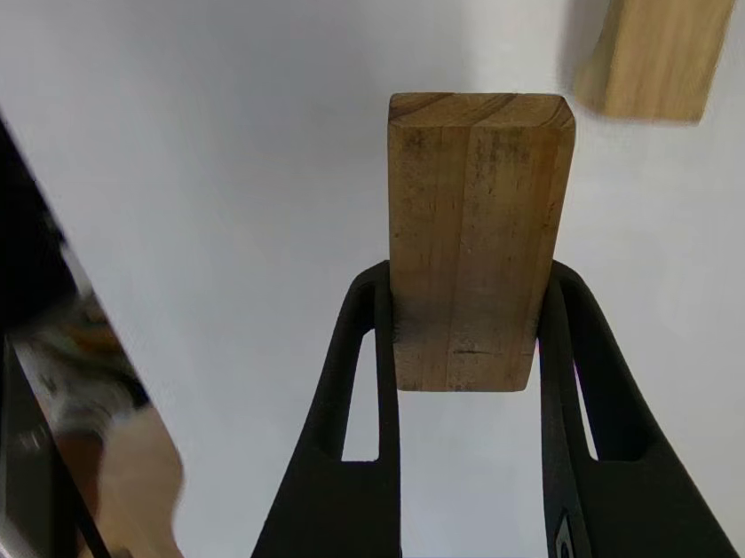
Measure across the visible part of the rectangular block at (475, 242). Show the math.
True size ≈ 3.2 cm
Edge pixels: (390, 242), (554, 242)
Apparent size = 554 − 390 = 164 px
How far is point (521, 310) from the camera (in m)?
0.120
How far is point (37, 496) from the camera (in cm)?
29.5
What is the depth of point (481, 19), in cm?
18.8
